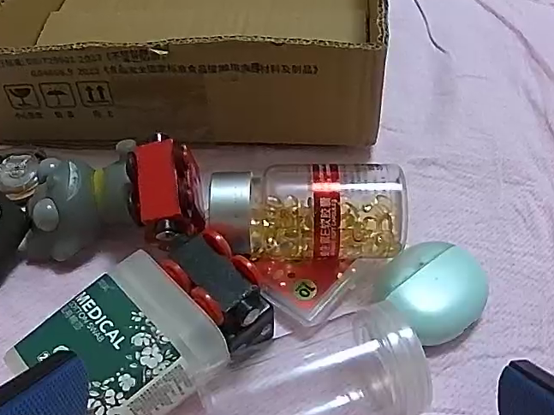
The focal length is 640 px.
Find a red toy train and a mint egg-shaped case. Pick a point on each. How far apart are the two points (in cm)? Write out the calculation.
Red toy train: pixel (168, 188), depth ≈ 29.6 cm
Mint egg-shaped case: pixel (437, 293), depth ≈ 29.9 cm
Offset across the image ≈ 13.7 cm
Depth offset = 29.9 - 29.6 = 0.3 cm
Distance = sqrt(offset across the image^2 + depth offset^2) = sqrt(13.7^2 + 0.3^2) = 13.7 cm
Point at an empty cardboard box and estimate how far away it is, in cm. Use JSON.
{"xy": [181, 94], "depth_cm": 35.1}
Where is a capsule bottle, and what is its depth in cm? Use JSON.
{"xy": [330, 211], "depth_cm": 29.2}
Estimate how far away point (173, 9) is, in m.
0.462
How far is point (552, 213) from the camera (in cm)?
35.3
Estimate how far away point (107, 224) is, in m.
0.330
